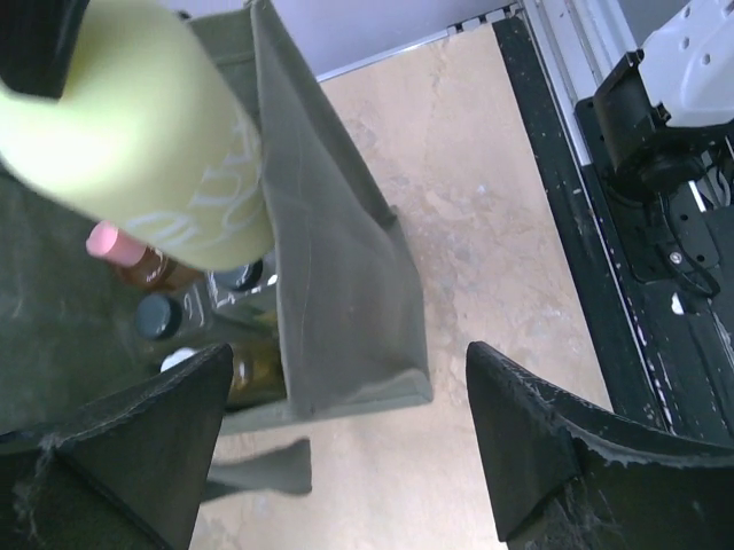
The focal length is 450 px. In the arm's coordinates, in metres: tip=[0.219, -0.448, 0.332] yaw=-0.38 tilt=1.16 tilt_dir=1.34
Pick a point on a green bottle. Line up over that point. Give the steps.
Green bottle: pixel (149, 150)
Where the gripper would land: (465, 396)
Gap right in the picture: about -0.053 m
Gap up in the picture: about 0.062 m
Picture right, in the arm's axes = (cos(yaw), sin(yaw)) = (cos(-0.38), sin(-0.38)) = (0.929, -0.371)
Picture up, in the arm's axes = (-sin(yaw), cos(yaw)) = (0.371, 0.929)
Move = gap right * picture right + gap up * picture up = -0.053 * (0.929, -0.371) + 0.062 * (0.371, 0.929) = (-0.026, 0.077) m
Goal = tip + move = (0.219, -0.448) + (-0.026, 0.077) = (0.193, -0.371) m
Length of the move = sqrt((-0.026)^2 + 0.077^2) = 0.081 m
Lined up before the move (within 0.02 m)? 0.081 >= 0.02, so no
